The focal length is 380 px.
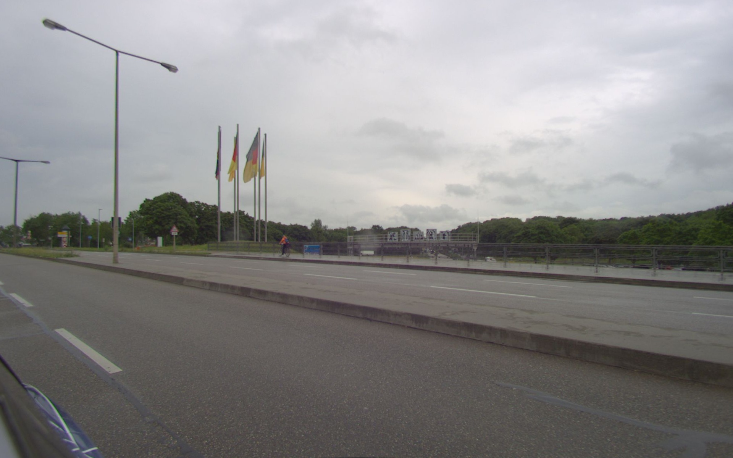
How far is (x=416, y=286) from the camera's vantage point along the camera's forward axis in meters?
11.5

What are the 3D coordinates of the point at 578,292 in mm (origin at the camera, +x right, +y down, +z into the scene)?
(6067, 1763, 10595)

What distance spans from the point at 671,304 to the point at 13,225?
55.5 meters

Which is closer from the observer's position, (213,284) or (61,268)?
(213,284)

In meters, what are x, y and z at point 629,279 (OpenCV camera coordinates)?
(9.78, 1.85, 13.85)

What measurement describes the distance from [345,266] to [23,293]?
15489 mm

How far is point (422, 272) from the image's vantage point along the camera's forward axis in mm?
18960

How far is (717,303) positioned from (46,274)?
22.4 m

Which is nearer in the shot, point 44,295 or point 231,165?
point 44,295

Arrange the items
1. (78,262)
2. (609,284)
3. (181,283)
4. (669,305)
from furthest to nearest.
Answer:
(78,262), (609,284), (181,283), (669,305)

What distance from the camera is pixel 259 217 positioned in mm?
63009

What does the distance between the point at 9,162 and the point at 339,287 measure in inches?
1928

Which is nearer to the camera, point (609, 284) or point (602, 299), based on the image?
point (602, 299)

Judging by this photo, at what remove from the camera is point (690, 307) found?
791 cm

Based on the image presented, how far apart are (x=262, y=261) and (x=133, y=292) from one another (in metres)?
19.7

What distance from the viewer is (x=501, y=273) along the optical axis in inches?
671

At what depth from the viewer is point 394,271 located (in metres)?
20.4

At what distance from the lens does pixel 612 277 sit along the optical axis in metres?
14.3

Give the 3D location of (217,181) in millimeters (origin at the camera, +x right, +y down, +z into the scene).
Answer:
(-24664, -7801, 65484)

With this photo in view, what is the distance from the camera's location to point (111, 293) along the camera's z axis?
393 inches

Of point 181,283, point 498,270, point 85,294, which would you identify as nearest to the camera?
point 85,294

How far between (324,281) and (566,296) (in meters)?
7.17

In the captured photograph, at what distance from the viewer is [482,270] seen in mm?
17657
